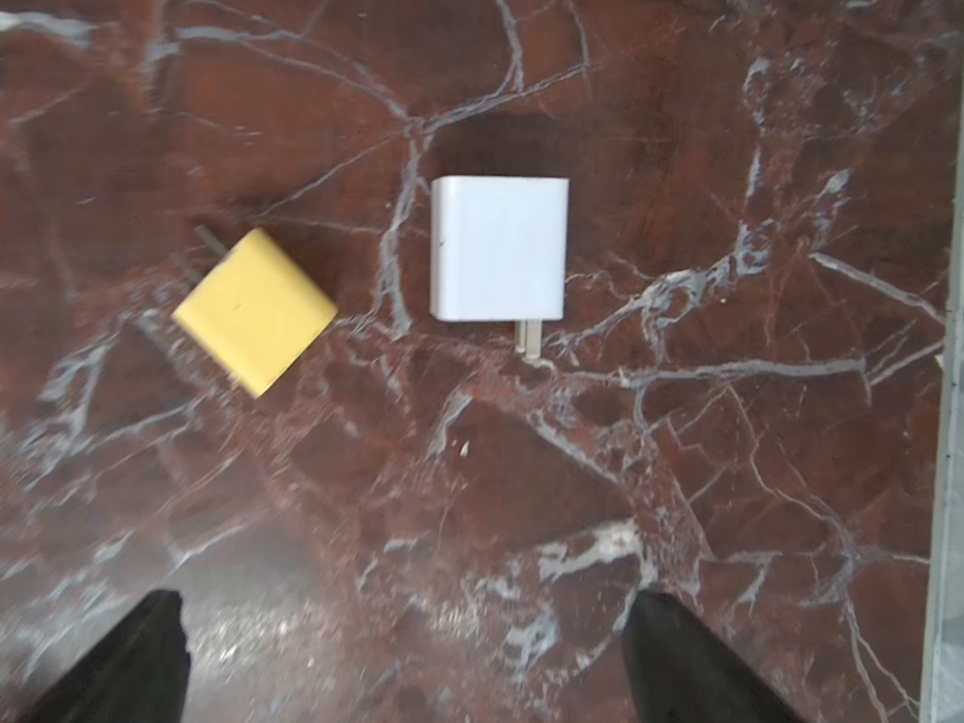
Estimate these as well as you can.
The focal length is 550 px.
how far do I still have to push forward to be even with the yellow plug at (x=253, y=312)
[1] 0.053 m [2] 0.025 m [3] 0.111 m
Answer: [3] 0.111 m
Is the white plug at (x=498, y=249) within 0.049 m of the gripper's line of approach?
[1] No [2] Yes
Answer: [2] Yes
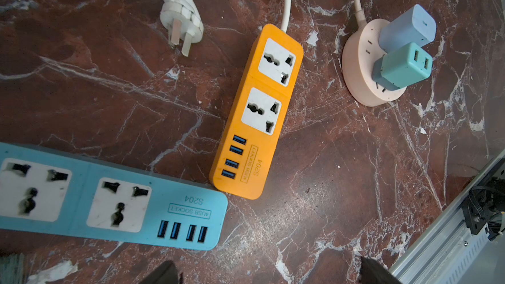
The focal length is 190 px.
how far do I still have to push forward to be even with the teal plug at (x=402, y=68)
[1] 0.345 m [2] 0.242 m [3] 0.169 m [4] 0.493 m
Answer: [3] 0.169 m
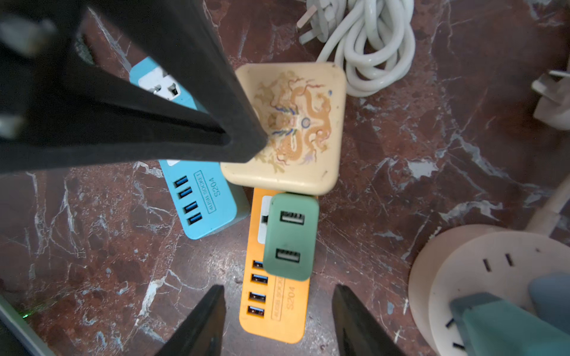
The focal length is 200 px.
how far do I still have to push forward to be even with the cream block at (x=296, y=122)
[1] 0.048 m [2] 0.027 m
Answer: [2] 0.027 m
